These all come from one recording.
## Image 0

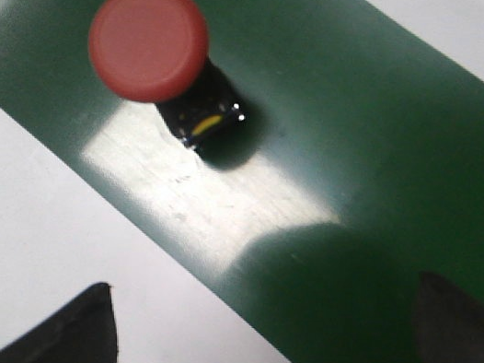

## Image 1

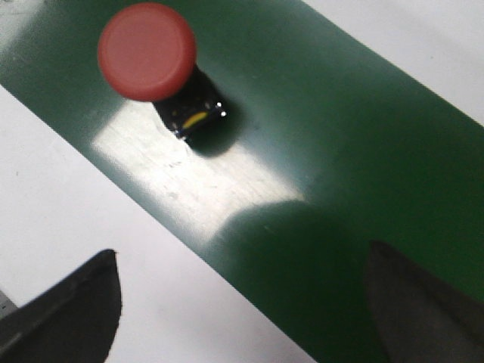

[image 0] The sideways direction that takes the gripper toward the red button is left.
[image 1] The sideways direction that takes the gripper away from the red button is right.
